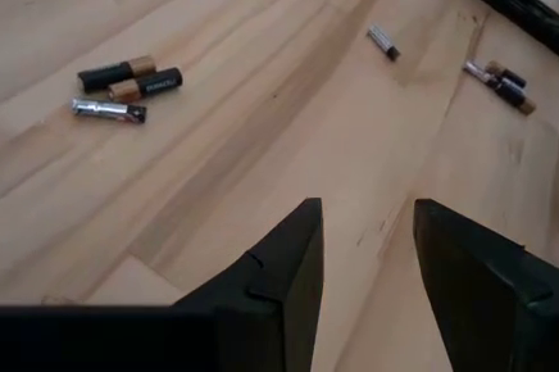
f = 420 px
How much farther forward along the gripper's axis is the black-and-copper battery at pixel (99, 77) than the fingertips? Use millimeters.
Roughly 170 mm ahead of the tips.
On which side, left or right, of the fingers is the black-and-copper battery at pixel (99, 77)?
My answer: left.
